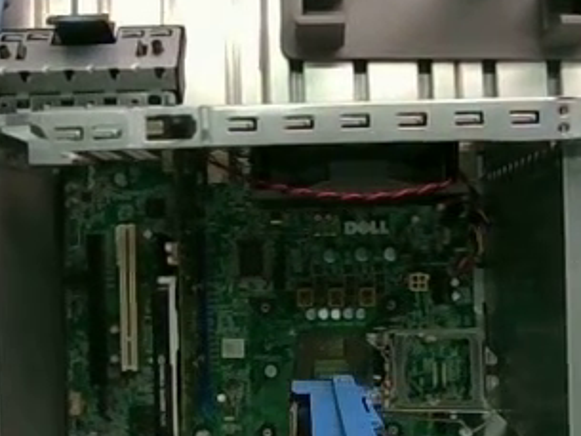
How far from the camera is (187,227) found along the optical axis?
40.0 cm

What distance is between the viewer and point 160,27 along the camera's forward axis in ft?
1.151

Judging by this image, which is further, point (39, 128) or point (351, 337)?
point (351, 337)

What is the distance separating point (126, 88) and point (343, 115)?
107 mm

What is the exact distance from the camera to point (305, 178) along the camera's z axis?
1.462 ft

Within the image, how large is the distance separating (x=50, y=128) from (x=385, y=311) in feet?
0.751

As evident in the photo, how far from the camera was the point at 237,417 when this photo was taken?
445 mm

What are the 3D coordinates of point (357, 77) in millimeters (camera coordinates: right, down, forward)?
(41, -87, 472)

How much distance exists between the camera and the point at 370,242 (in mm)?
447

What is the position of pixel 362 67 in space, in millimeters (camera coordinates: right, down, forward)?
(45, -93, 470)

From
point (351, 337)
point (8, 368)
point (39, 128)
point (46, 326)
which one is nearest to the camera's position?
point (39, 128)

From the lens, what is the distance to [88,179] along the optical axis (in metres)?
0.453

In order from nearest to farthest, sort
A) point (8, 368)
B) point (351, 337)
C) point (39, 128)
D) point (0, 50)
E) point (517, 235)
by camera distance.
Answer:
point (39, 128), point (8, 368), point (0, 50), point (517, 235), point (351, 337)

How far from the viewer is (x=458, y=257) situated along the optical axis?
0.444 meters

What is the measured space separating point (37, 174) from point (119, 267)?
7.7 centimetres

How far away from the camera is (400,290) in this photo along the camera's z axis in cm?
44.5

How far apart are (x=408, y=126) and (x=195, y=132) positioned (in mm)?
83

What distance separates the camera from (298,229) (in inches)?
17.69

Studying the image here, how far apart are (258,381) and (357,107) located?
0.211m

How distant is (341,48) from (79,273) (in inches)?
8.22

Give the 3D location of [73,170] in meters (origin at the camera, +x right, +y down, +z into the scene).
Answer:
(-0.130, -0.028, 0.454)

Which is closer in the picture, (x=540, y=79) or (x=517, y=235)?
(x=517, y=235)

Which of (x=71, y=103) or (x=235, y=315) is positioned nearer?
(x=71, y=103)
